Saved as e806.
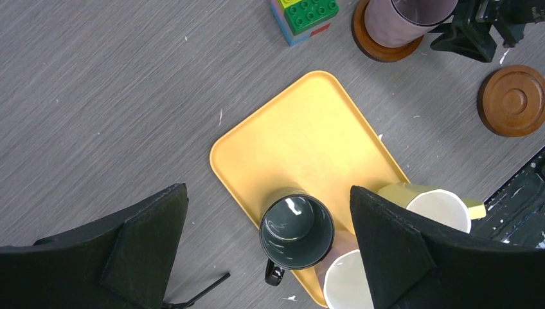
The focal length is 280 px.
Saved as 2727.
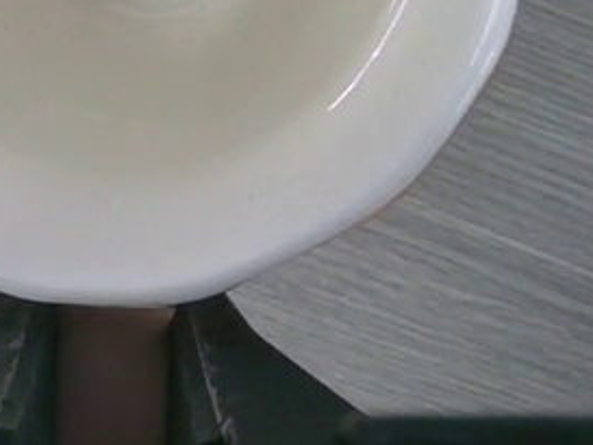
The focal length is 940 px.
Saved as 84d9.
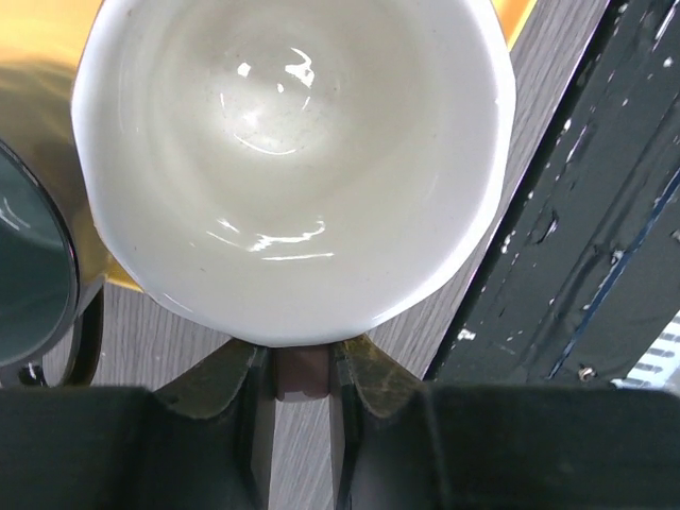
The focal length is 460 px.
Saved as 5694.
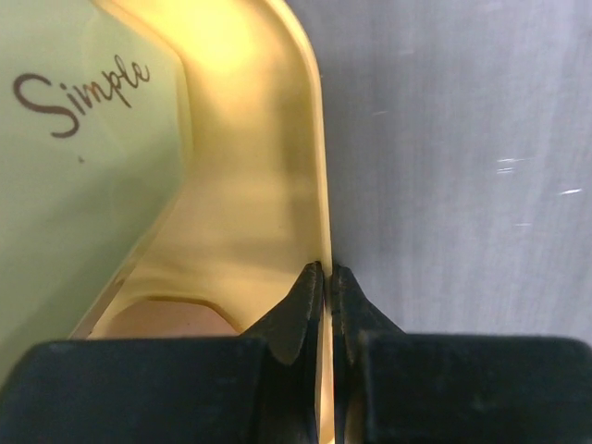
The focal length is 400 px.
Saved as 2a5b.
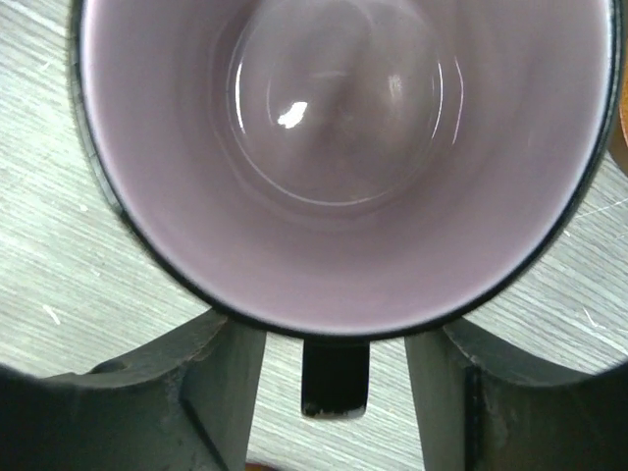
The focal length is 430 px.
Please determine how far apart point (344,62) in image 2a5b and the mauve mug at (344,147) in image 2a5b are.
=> around 2.8 cm
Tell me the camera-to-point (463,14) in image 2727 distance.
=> around 9.8 cm
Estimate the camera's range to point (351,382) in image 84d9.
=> around 8.4 cm
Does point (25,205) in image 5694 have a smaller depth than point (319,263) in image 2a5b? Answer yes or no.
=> yes
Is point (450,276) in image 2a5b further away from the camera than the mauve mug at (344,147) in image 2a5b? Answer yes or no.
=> no
